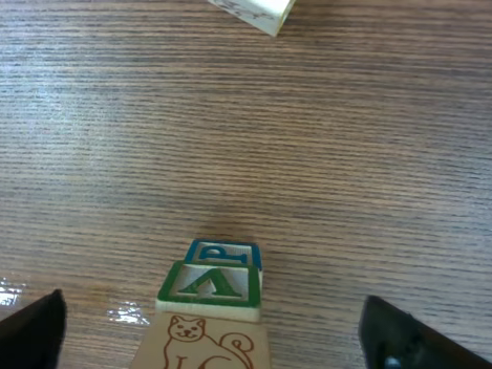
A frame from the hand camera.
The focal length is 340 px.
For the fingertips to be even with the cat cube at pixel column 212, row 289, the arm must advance 0.9 cm.
